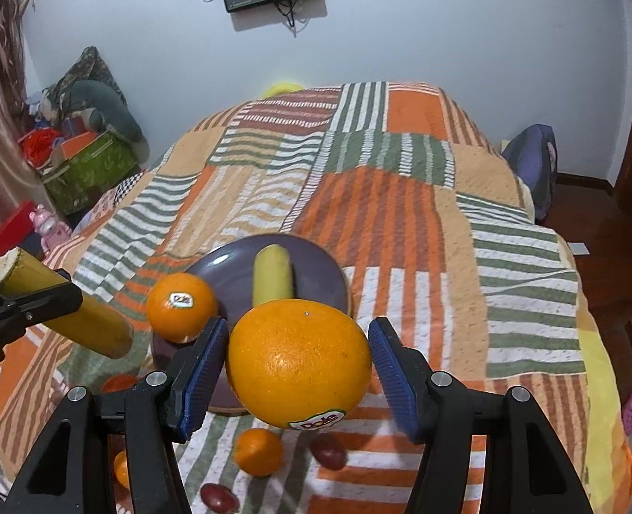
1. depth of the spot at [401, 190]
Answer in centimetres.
37.2
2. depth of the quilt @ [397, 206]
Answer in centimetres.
34.9
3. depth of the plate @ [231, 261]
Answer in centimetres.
30.0
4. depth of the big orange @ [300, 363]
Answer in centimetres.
9.4
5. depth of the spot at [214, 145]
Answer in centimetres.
48.5
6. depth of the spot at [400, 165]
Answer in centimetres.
38.6
